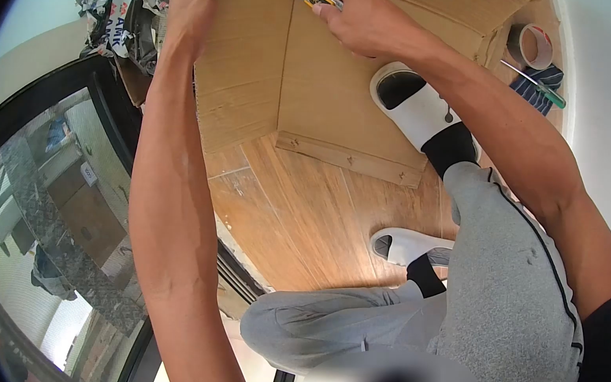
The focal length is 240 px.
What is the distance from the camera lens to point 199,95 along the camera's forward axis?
322 mm

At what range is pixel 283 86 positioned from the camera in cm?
41.5

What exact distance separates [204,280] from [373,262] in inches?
22.47

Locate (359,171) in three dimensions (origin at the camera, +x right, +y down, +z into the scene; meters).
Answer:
(0.108, -0.040, 0.476)

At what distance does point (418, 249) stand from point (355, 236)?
16.9cm

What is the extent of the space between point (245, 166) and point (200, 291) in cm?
41.2

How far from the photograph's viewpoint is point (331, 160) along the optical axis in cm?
47.8

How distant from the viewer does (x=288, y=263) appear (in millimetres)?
758

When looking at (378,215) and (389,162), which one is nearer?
(389,162)

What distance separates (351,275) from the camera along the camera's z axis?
721mm

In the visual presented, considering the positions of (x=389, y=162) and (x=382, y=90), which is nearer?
(x=382, y=90)

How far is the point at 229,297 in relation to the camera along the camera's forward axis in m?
1.361

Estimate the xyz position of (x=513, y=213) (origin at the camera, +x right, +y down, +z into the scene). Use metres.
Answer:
(0.188, 0.020, 0.160)

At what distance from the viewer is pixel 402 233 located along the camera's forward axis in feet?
1.729

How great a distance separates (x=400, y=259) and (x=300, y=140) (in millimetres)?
383

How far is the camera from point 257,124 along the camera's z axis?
0.431 meters

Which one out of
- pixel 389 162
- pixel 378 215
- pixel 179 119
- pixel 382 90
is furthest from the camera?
pixel 378 215

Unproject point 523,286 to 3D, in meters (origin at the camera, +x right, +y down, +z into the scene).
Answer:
(0.129, 0.059, 0.092)

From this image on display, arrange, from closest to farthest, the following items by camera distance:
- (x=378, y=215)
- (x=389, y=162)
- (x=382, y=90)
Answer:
(x=382, y=90) → (x=389, y=162) → (x=378, y=215)

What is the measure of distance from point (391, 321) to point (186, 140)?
0.393m

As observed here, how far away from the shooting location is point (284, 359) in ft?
1.134

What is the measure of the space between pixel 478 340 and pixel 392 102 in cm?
35.0
